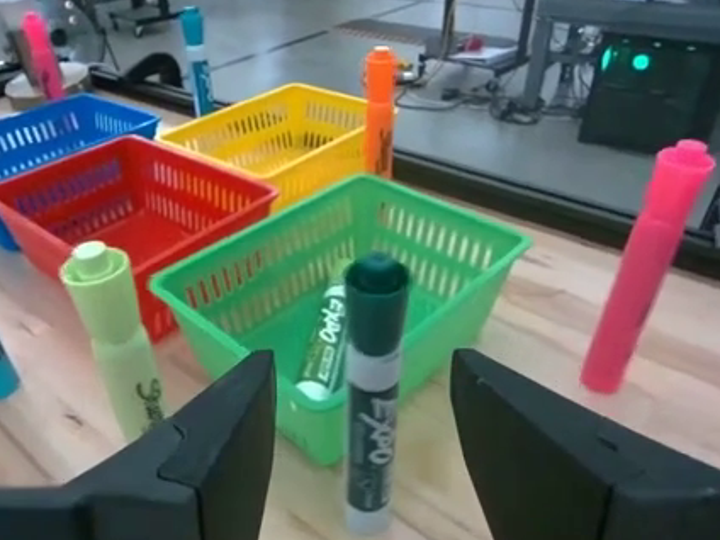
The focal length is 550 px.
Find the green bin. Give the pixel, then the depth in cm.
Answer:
(447,262), 31.0 cm

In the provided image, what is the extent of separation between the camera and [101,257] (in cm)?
14.5

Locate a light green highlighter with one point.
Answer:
(116, 342)

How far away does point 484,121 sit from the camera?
292.8 centimetres

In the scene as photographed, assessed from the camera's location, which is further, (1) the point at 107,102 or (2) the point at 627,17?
(2) the point at 627,17

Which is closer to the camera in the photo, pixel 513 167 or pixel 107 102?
pixel 107 102

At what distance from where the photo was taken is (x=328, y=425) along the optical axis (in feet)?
0.66

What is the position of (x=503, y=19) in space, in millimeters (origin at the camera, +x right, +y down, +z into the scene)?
(986, -1749, 3934)

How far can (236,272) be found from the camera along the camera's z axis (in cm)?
27.7

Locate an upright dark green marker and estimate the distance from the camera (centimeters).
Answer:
(371,388), 16.3 centimeters

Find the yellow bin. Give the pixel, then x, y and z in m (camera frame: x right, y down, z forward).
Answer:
[274, 126], at (-0.075, -0.122, 0.465)

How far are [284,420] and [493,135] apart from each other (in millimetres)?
2743

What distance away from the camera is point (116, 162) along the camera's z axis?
37.6 cm

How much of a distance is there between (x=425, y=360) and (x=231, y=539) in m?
0.18

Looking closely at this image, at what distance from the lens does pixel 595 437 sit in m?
0.07

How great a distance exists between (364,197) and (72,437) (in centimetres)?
20.1

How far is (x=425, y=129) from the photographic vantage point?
2.82 metres

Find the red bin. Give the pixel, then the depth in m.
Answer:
[133, 194], 0.392 m

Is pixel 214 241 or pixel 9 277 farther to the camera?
pixel 9 277

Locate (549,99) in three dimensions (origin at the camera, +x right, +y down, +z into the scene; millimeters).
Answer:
(1031, -942, 3134)

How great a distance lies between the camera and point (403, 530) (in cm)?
21.2

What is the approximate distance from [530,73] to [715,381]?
306.9cm

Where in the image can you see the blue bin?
[21,135]
